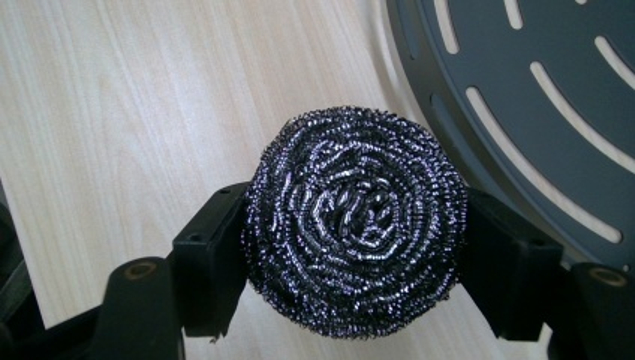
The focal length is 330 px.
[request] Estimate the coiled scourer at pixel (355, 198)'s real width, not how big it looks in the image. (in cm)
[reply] It measures about 5.5 cm.
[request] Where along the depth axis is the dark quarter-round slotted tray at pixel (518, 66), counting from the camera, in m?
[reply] The camera is 0.185 m from the dark quarter-round slotted tray at pixel (518, 66).
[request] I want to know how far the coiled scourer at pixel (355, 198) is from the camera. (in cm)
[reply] Looks like 7.9 cm.
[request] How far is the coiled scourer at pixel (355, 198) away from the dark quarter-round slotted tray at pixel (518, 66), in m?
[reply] Around 0.166 m, point to point.
